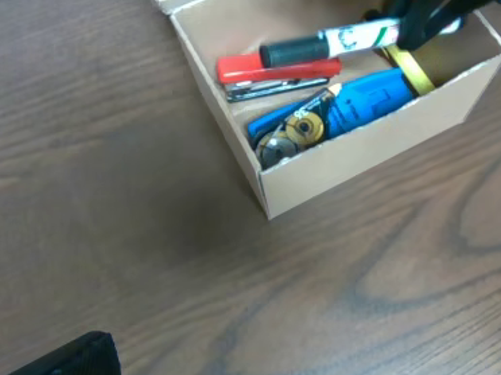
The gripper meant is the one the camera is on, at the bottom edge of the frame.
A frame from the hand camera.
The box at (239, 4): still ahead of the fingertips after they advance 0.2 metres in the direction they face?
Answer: Yep
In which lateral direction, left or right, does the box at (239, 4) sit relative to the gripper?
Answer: Looks like left.
